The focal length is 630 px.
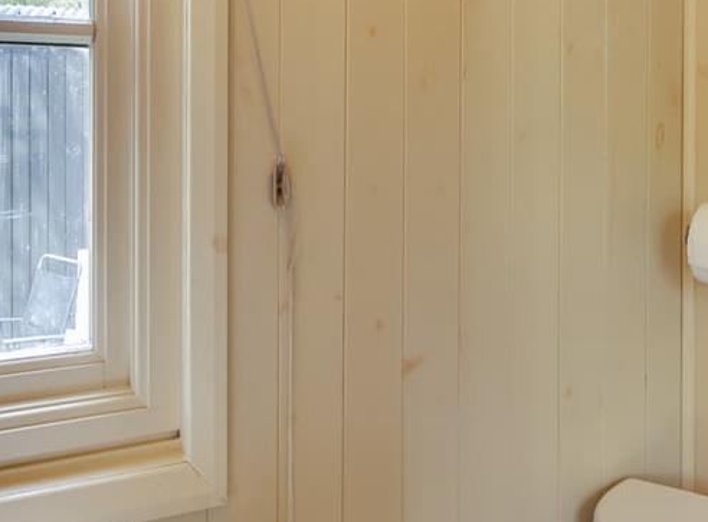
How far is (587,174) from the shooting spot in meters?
1.04

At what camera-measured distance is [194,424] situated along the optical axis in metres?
0.77

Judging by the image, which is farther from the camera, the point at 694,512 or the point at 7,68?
the point at 694,512

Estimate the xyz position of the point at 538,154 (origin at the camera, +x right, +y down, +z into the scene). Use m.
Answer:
(0.27, -0.17, 0.98)

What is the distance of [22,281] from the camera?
73cm

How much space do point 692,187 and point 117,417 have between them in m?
0.97

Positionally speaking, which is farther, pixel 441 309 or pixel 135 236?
pixel 441 309

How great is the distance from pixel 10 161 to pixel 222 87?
0.88 feet

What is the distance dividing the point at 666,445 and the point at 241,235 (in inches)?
33.1

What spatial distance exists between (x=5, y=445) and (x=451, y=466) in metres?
0.59

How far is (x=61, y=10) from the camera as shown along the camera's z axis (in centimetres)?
68

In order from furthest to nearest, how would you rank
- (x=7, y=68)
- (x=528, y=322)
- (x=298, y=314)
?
(x=528, y=322) > (x=298, y=314) > (x=7, y=68)

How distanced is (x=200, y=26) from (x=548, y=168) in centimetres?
57

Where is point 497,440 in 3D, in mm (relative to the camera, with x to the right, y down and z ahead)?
(194, 247, 1013)

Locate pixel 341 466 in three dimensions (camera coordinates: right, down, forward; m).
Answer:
(-0.02, 0.26, 0.89)

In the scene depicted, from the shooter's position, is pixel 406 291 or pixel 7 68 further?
pixel 406 291

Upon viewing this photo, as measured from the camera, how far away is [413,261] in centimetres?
89

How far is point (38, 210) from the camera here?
0.72 m

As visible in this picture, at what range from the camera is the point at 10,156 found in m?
0.69

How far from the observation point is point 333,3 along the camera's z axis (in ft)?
2.55

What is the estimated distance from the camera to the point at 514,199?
97 cm

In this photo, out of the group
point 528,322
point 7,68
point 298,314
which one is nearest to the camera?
point 7,68

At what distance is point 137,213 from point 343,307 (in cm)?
29
